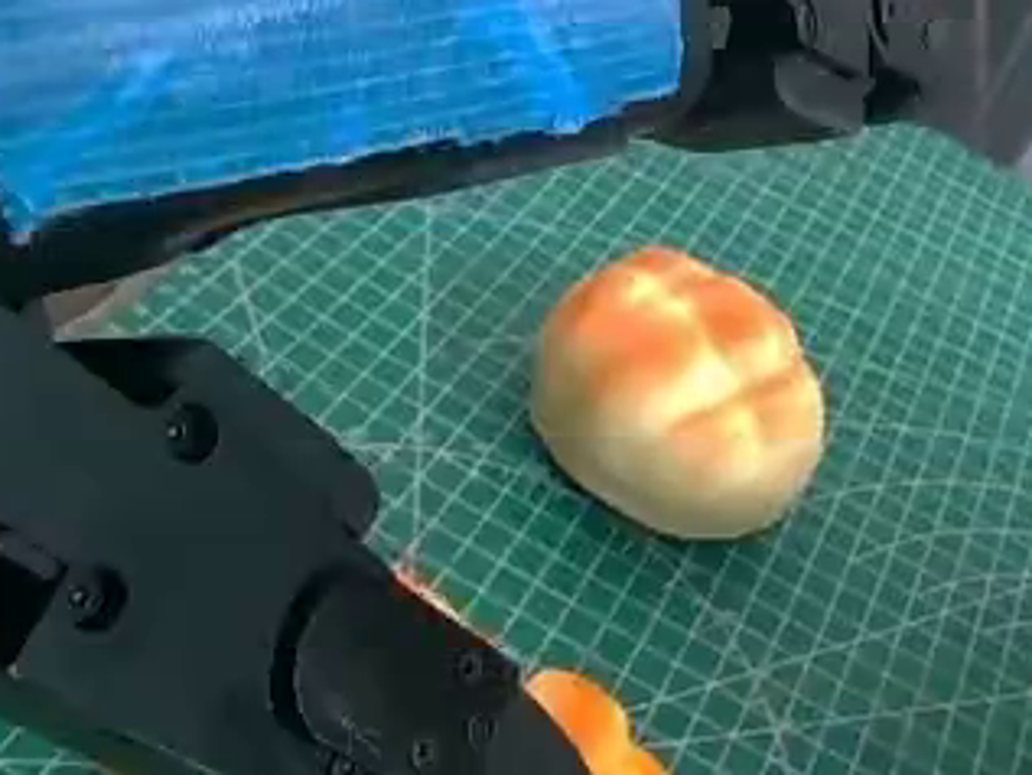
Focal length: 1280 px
[request] To centre the round bun in view, should the wrist camera pan left or right?
(1) right
(2) left
[reply] (1) right
[request] If the round bun were nudged away from the picture's centre line, which way would it travel, right or left?
(1) right
(2) left
[reply] (1) right
